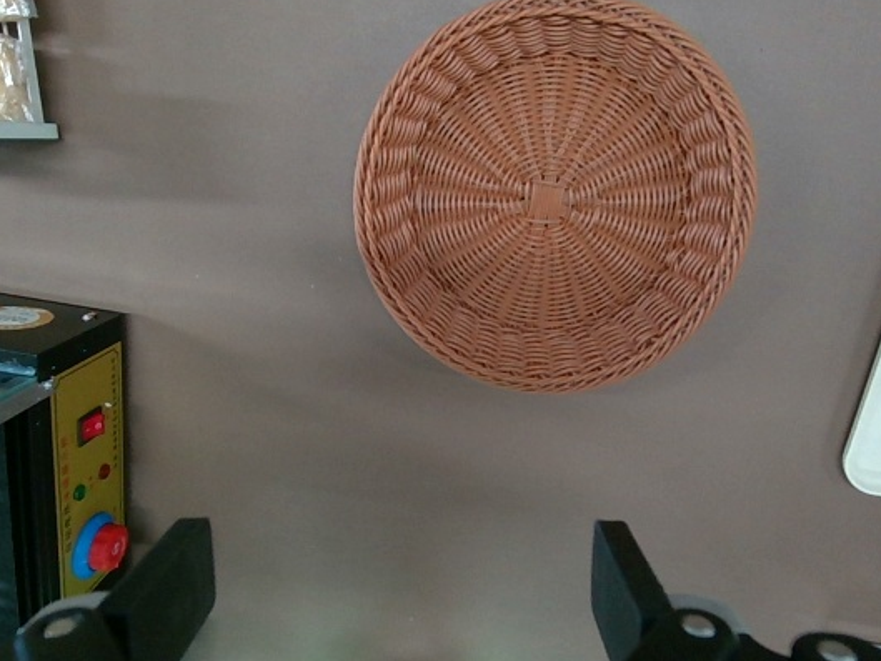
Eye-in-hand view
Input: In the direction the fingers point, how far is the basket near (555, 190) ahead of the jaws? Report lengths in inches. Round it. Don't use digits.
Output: Fourteen inches.
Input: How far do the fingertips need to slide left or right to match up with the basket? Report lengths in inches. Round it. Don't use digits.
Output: Right by four inches.
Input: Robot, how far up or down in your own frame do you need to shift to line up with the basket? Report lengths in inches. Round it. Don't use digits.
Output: Up by four inches.
